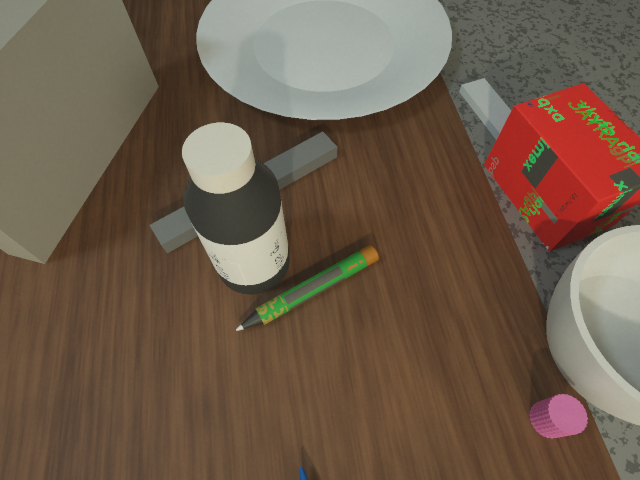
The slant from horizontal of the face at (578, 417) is 0 deg.
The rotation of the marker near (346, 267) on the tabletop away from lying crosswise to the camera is 31 deg.
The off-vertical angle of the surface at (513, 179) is 0 deg.
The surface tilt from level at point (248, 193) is 63 deg.
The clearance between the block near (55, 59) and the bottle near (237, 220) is 10.8 centimetres.
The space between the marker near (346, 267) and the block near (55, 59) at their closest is 14.0 centimetres.
